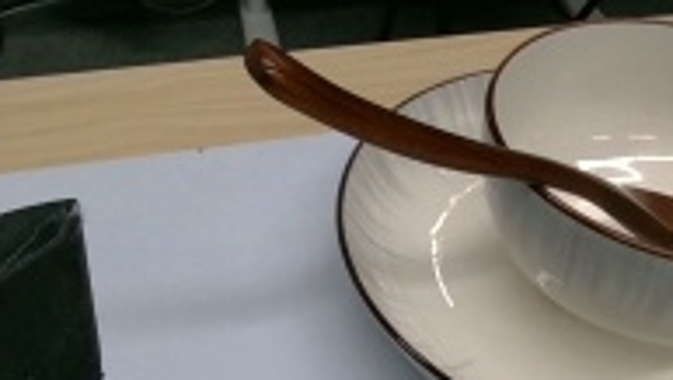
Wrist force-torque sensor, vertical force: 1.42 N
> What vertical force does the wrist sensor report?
1.42 N
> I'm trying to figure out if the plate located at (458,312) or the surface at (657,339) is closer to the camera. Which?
the surface at (657,339)
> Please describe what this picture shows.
A brown spoon rests in a white bowl with a dark rim, which sits on a matching plate on a white surface, with a dark object at the lower left.
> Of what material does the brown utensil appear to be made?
Most likely wood.
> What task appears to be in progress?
Possibly arranging or handling tableware.
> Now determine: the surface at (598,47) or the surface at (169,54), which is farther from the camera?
the surface at (169,54)
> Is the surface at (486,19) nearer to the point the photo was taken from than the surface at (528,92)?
no
